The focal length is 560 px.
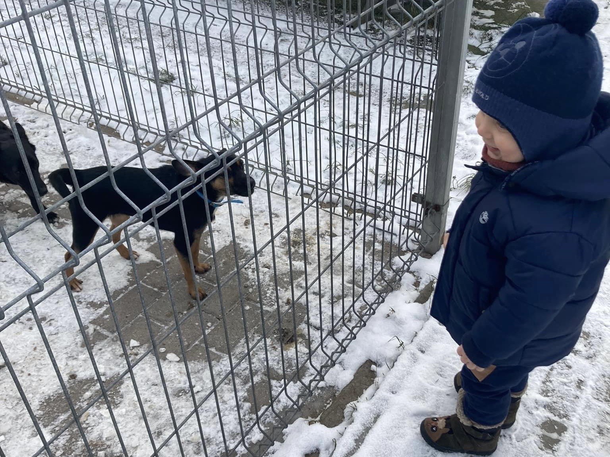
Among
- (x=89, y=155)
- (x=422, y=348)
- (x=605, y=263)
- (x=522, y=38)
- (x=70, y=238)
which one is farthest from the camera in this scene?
(x=89, y=155)

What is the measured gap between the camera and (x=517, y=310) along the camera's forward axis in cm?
197

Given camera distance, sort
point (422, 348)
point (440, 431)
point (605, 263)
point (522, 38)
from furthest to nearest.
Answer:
1. point (422, 348)
2. point (440, 431)
3. point (605, 263)
4. point (522, 38)

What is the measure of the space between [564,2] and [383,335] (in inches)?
87.7

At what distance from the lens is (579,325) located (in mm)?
2299

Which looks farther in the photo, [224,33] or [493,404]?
[224,33]

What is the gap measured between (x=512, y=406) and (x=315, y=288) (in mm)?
1438

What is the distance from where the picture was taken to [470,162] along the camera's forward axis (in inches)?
198

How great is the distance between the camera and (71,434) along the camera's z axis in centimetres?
298

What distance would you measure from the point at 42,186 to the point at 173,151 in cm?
293

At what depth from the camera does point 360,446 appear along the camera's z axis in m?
2.84

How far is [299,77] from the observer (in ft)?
21.1

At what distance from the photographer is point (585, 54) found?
1735mm

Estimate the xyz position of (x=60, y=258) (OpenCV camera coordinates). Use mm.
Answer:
(-1781, 222, 4109)

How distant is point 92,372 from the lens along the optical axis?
3.32 meters

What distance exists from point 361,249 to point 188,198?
1.41 m

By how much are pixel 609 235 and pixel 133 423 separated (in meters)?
2.44

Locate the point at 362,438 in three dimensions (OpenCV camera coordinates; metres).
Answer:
(0.29, 1.08, 2.88)

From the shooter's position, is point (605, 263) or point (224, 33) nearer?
point (605, 263)

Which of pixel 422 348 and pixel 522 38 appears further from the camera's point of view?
pixel 422 348

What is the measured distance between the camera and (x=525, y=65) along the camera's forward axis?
1.76m

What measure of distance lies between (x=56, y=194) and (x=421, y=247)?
307 centimetres

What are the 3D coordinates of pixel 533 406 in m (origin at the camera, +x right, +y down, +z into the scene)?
(1.22, 0.95, 3.01)
